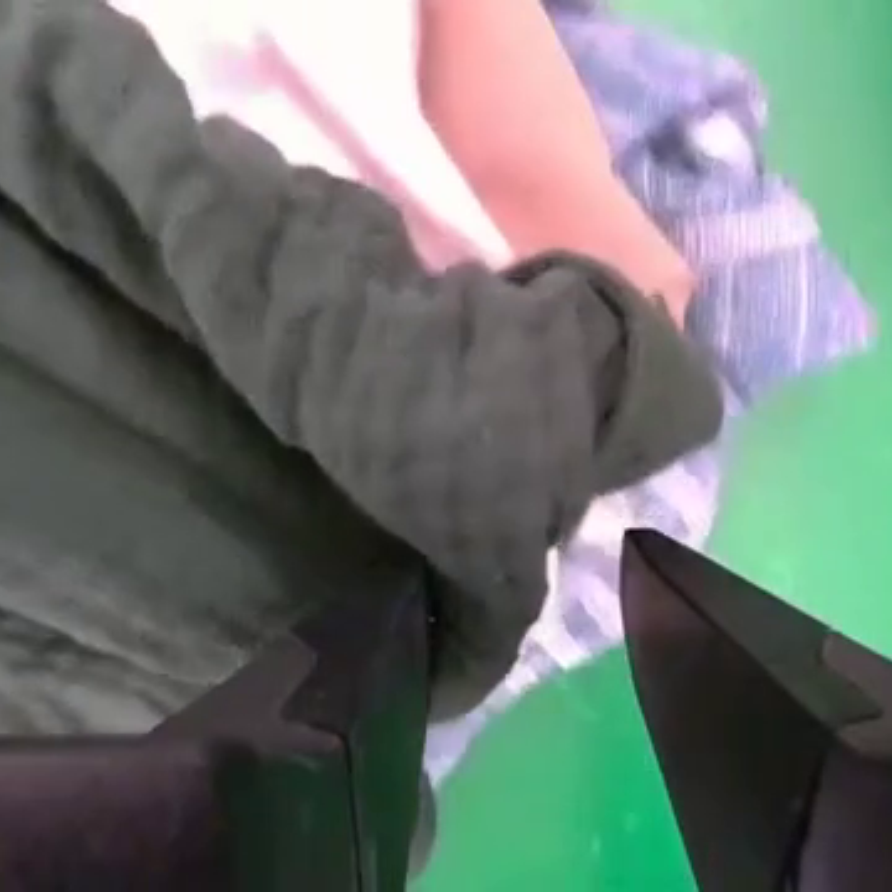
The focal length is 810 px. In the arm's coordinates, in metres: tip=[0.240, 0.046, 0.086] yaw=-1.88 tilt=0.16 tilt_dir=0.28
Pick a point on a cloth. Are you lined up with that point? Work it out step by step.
Cloth: pixel (779, 313)
Going straight down, the gripper lands at: (517, 436)
Gap right in the picture: about 0.049 m
Gap up in the picture: about 0.033 m
Picture right, in the arm's axes = (cos(yaw), sin(yaw)) = (cos(-1.88), sin(-1.88)) = (-0.304, -0.953)
Picture up, in the arm's axes = (-sin(yaw), cos(yaw)) = (0.953, -0.304)
Move = gap right * picture right + gap up * picture up = 0.049 * (-0.304, -0.953) + 0.033 * (0.953, -0.304) = (0.017, -0.057) m
Goal = tip + move = (0.240, 0.046) + (0.017, -0.057) = (0.257, -0.011) m
Length of the move = sqrt(0.017^2 + (-0.057)^2) = 0.059 m
Lined up (within 0.02 m)? 0.059 >= 0.02, so no
